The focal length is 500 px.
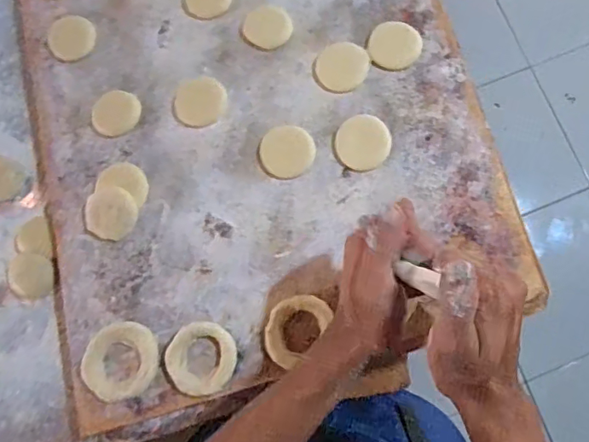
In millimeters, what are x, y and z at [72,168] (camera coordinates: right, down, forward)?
(-210, -54, 524)

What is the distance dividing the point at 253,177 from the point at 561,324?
1.168 meters

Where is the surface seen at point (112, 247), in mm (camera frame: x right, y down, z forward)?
(-163, 22, 504)

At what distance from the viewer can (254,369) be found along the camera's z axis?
1.529 feet

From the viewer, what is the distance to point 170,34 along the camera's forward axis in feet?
1.731

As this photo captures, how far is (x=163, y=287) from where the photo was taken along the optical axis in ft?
1.619

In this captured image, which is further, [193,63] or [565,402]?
[565,402]

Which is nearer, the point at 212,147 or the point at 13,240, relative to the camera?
the point at 212,147

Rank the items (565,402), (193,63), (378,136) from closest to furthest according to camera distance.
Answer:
(378,136), (193,63), (565,402)

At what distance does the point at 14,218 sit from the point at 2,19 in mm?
231

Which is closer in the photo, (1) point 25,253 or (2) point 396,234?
(2) point 396,234

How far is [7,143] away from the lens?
57.5cm

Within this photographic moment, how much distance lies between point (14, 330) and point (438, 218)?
420 mm

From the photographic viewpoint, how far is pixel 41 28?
55.8 centimetres

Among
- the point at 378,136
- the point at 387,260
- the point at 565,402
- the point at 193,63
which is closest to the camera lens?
the point at 387,260

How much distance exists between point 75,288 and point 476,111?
41.3 centimetres

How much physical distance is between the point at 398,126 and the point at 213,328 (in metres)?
0.248

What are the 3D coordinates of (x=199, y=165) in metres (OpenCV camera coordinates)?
(-0.088, -0.055, 0.501)

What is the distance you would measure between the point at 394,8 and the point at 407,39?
45 millimetres

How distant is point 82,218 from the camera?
0.512 metres

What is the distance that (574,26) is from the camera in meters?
1.364

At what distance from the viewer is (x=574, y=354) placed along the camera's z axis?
1270 millimetres

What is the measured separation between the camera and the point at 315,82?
1.601ft
